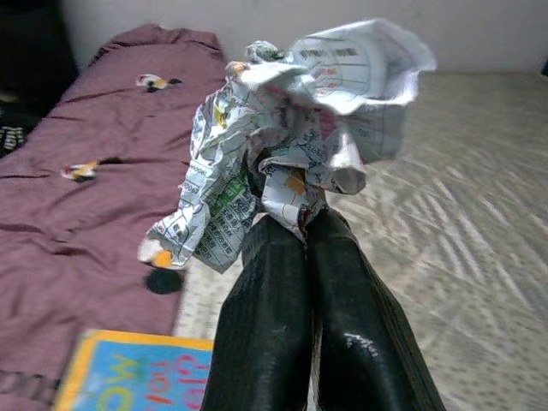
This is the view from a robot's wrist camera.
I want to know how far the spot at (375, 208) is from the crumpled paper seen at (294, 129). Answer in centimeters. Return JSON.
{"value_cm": 60.7}
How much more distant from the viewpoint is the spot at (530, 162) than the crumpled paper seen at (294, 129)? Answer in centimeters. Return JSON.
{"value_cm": 72.6}
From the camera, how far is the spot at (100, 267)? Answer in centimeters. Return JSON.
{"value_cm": 50.5}
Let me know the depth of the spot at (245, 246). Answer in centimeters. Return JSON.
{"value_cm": 9.0}
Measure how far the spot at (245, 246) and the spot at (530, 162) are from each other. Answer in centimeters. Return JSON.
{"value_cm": 95.4}
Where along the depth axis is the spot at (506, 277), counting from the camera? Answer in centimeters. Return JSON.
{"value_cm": 53.7}
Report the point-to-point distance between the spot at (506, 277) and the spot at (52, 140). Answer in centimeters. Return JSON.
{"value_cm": 94.1}
